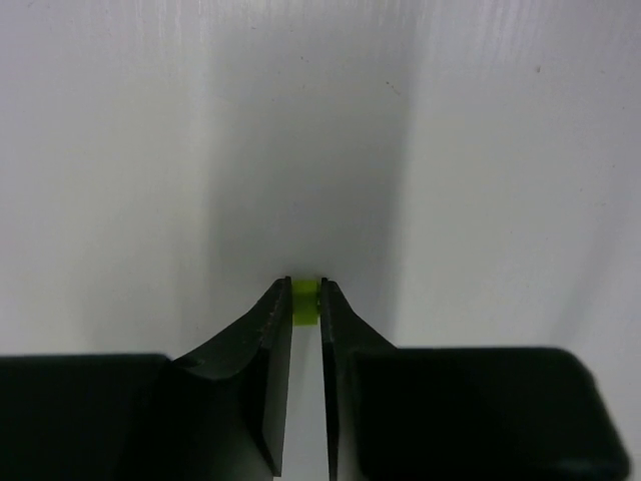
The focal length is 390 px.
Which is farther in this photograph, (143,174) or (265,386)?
(143,174)

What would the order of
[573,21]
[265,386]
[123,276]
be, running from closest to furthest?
[265,386] < [573,21] < [123,276]

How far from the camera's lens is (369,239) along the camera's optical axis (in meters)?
0.143

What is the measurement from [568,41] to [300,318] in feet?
0.412

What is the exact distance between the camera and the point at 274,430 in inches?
3.78

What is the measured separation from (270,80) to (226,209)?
4.5 cm

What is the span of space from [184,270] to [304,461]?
0.118 meters

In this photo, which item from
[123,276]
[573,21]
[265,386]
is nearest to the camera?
[265,386]

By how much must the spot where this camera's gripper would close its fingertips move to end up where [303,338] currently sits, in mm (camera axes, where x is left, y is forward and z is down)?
(2, 11, 21)

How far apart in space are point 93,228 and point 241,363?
0.307 feet

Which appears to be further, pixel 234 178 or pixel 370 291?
pixel 370 291

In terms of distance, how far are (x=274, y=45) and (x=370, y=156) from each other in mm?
44

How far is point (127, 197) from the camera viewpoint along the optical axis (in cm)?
13.1

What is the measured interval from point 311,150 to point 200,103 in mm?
37

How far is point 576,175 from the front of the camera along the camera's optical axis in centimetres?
13.6

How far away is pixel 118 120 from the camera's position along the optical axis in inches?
4.74

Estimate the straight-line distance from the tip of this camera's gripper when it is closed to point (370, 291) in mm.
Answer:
25

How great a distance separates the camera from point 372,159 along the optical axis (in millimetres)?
130

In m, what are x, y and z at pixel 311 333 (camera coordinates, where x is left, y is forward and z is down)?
(0.005, 0.159, 0.037)

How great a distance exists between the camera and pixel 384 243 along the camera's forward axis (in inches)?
5.64

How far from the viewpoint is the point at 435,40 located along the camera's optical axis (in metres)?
0.115

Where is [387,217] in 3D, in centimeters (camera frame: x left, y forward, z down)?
(-2.2, 13.9, -0.8)

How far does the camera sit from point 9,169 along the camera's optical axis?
12.5 centimetres

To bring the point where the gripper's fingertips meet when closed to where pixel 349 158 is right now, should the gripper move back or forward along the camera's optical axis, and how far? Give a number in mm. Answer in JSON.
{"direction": "back", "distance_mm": 20}

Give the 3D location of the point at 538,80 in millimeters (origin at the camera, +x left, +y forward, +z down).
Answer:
(-67, 121, -50)

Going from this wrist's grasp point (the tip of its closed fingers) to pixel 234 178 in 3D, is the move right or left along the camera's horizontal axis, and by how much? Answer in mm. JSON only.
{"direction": "left", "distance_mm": 23}
